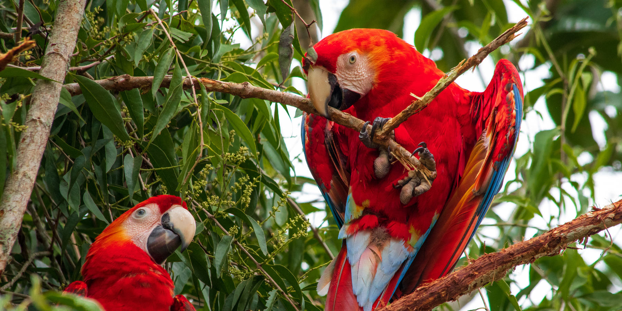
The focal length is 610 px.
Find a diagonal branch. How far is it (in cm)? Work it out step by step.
Position in the image: (335, 114)
Edge pixels: (65, 86), (506, 42)
Apparent size = √((506 - 65)² + (86 - 42)²) = 443 px
Physical size ≈ 54.1 cm
Depth = focal length × physical size / apparent size = 610 × 54.1 / 443 = 74.5 cm
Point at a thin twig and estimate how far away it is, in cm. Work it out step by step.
Position in the image: (194, 97)
Edge pixels: (152, 9), (191, 174)
Apparent size = √((191 - 152)² + (174 - 9)²) = 170 px
Physical size ≈ 20.0 cm
Depth = focal length × physical size / apparent size = 610 × 20.0 / 170 = 71.8 cm
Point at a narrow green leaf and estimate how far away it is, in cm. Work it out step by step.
Position in the image: (170, 102)
Edge pixels: (152, 139), (180, 68)
Apparent size = √((180 - 152)² + (139 - 68)²) = 76 px
Physical size ≈ 8.7 cm
Depth = focal length × physical size / apparent size = 610 × 8.7 / 76 = 69.8 cm
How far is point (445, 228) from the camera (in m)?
0.91
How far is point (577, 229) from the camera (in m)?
0.69
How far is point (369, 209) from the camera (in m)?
0.92
